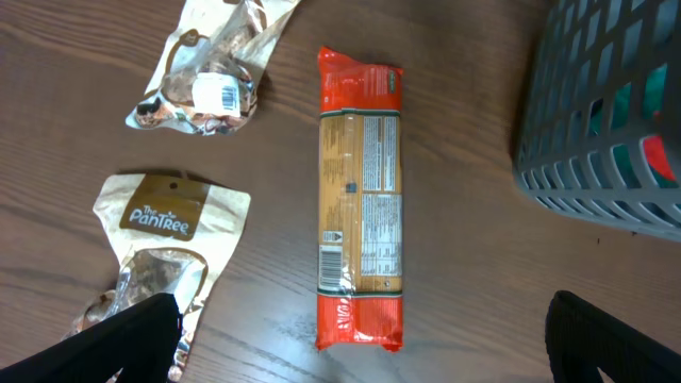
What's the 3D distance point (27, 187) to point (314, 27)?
~37.2 cm
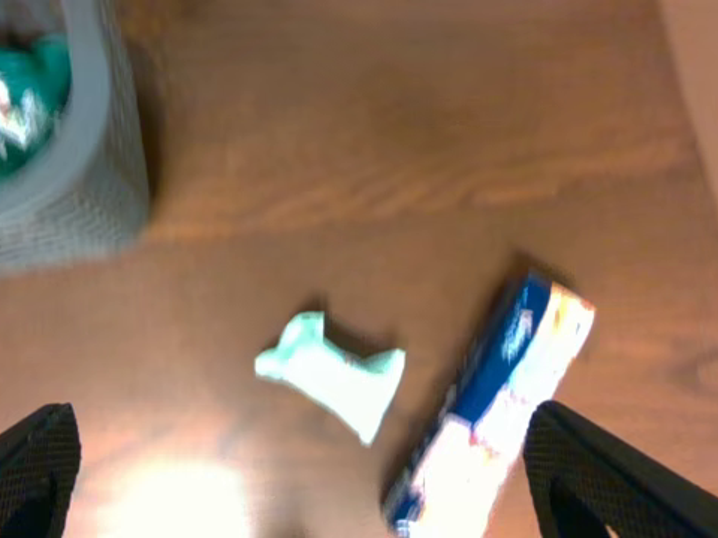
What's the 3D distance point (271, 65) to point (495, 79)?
~25.2 cm
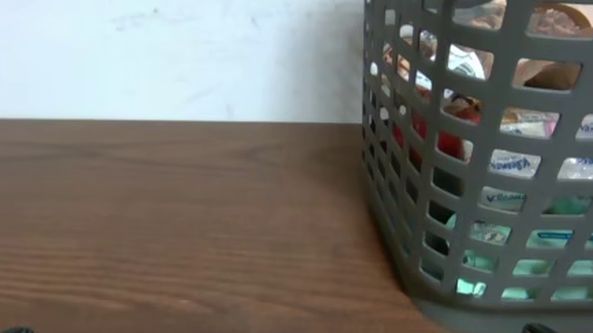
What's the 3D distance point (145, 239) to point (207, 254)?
~6.1 cm
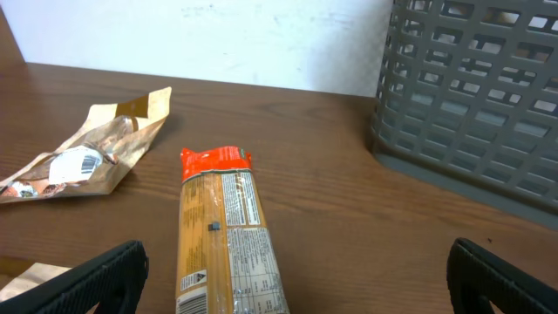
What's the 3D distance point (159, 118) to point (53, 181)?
~14.6 cm
